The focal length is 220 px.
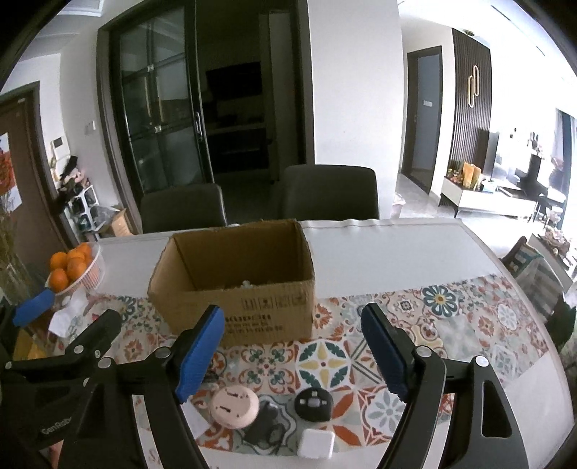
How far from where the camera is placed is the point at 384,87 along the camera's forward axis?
103.5cm

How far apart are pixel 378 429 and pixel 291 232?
355mm

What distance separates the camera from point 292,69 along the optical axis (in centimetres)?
113.6

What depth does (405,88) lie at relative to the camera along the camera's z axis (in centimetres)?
241.8

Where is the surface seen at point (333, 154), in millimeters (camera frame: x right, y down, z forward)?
(269, -605, 1322)

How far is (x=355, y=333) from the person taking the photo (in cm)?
36.2

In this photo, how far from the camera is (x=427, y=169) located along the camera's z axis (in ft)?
9.55

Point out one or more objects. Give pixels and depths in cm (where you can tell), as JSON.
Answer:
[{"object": "round black plug", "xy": [313, 404], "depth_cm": 24.5}, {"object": "white square charger", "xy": [317, 444]}, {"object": "pink plug", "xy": [234, 405], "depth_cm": 23.8}, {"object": "dark adapter", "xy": [264, 425], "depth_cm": 22.2}]

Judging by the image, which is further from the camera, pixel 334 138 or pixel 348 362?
pixel 334 138

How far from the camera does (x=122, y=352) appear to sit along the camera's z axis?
1.046 ft

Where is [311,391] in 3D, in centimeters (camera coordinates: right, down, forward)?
(2.8, 20.0, 26.3)

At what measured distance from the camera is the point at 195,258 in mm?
399

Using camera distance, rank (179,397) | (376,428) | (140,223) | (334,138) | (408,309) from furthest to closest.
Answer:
(140,223) → (334,138) → (408,309) → (376,428) → (179,397)

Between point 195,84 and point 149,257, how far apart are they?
1.23 meters

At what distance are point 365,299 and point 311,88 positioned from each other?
122.5cm

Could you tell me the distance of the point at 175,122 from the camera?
123.2 cm

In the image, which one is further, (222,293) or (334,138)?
(334,138)

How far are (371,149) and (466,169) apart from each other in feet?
4.89
